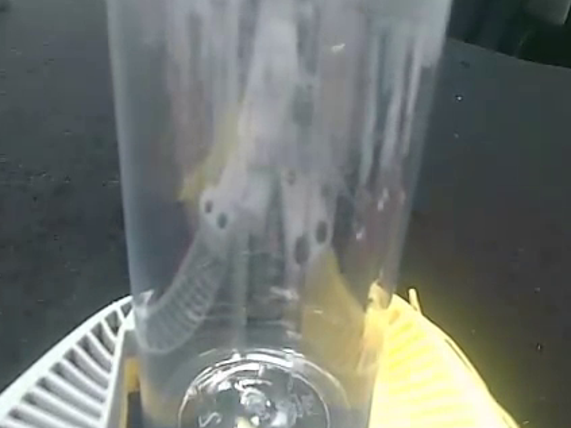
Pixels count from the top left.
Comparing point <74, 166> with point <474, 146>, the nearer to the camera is point <74, 166>.
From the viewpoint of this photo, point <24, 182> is 29.2 cm away.
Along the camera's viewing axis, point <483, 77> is 41.6 cm out.
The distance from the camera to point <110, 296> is 24.6 cm.
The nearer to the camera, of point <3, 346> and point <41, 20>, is point <3, 346>.
